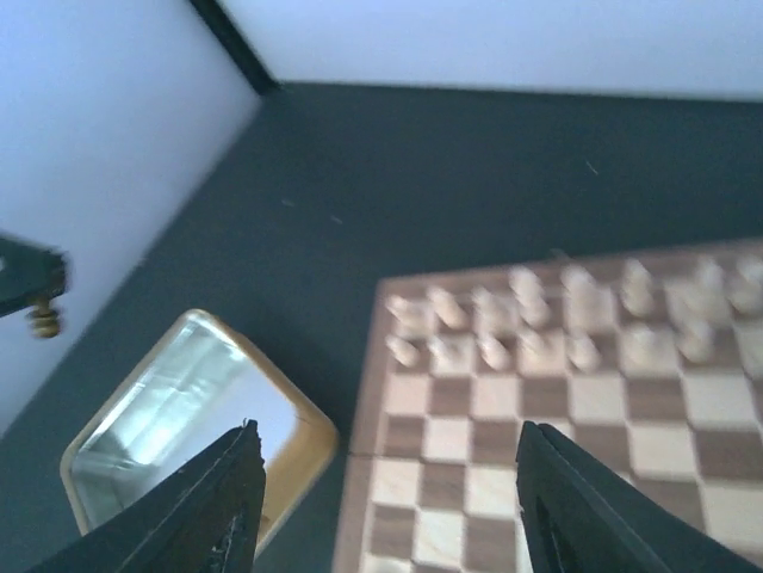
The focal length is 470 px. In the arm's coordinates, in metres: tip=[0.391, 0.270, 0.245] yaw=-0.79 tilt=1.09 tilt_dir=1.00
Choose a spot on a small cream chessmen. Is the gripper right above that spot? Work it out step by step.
Small cream chessmen: at (403, 351)
Where the gripper would land: (541, 548)
Offset right in the picture: about -0.070 m
Offset up in the picture: about 0.126 m
Picture right, in the arm's axes = (cos(yaw), sin(yaw)) = (cos(-0.79), sin(-0.79)) = (0.704, -0.710)
Picture up, in the arm's axes = (-sin(yaw), cos(yaw)) = (0.710, 0.704)
Move = offset right * picture right + offset up * picture up = -0.070 * (0.704, -0.710) + 0.126 * (0.710, 0.704) = (0.040, 0.138) m
New position = tip + move = (0.391, 0.270) + (0.040, 0.138) = (0.431, 0.408) m
Distance to move = sqrt(0.040^2 + 0.138^2) = 0.144 m
Lined up (within 0.02 m)? 0.144 >= 0.02, so no
